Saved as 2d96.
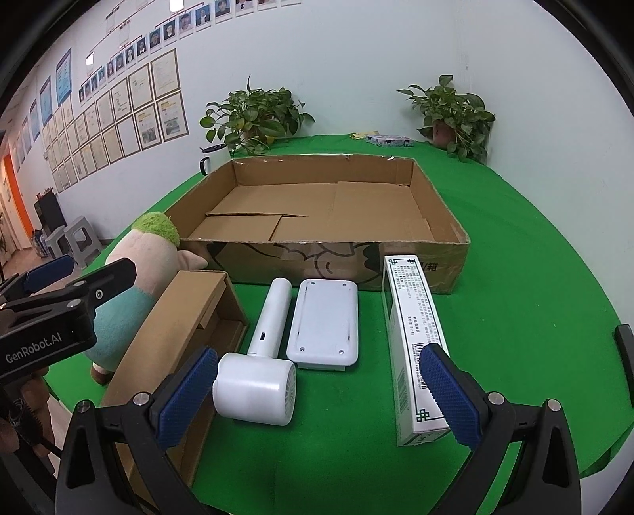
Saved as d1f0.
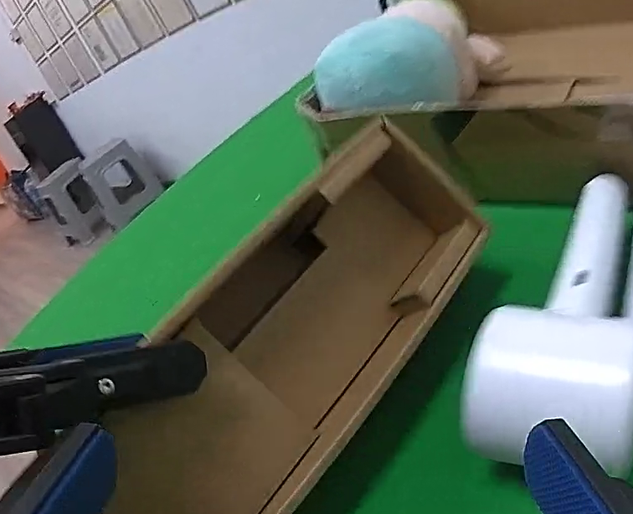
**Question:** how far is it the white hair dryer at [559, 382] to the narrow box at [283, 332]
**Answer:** 11.2 cm

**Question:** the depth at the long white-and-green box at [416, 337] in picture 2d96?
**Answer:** 20.8 cm

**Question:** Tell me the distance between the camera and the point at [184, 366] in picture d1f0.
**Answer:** 16.4 cm

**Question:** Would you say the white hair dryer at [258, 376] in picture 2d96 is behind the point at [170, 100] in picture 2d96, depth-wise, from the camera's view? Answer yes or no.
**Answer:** no

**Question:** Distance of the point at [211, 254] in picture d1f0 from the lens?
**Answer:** 44.9 cm

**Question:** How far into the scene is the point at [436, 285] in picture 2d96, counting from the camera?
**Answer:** 31.6 cm

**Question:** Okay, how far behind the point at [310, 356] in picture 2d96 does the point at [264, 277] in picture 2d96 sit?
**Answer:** 10.4 cm

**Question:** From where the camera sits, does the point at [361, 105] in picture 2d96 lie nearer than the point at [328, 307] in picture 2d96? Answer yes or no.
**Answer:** no

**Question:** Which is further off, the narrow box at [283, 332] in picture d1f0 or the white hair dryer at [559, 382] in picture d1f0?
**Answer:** the narrow box

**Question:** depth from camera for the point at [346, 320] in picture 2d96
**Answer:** 27.4 cm

